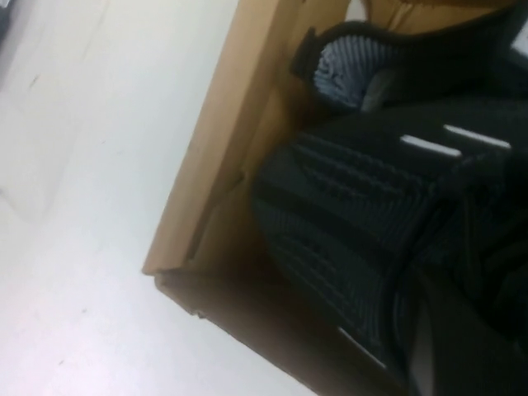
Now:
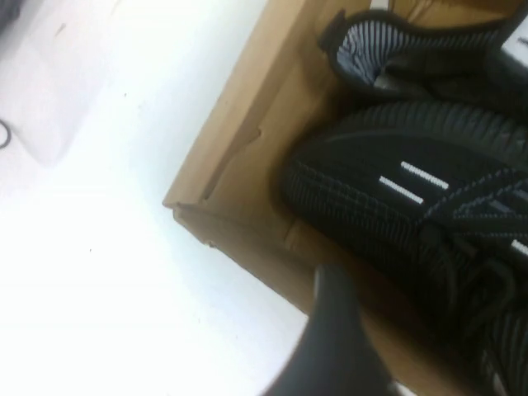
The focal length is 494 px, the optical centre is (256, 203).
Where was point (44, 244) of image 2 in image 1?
[39, 308]
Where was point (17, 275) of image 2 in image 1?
[16, 343]
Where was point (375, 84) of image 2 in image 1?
[363, 103]
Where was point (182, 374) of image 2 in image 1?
out of view
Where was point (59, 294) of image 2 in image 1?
[60, 360]
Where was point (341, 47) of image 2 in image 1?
[318, 70]
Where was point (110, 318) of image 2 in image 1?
[114, 383]
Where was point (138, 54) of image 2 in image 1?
[114, 96]
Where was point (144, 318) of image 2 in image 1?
[150, 381]
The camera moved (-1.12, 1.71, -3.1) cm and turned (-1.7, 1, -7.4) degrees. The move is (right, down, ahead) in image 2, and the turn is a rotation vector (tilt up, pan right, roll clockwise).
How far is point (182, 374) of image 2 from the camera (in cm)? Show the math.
Match in image 1: out of view, so can't triangulate
Estimated depth ≈ 39.3 cm
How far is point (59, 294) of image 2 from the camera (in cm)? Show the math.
Match in image 1: (60, 360)
Lens distortion: small
With the camera's turn undone = (60, 360) rotated by (1.7, -1, 7.4) degrees = (34, 318)
Shift in x = 34 - 59 = -25 px
Pixels from centre = 34 - 256 = -222 px
Depth = (focal length × move right - pixels from centre × move ahead) / shift = (494 × (-1.12) - (-222) × (-3.1)) / (-25) = (-553.28 - 688.2) / (-25) = -1241.48 / (-25) = 49.7 cm
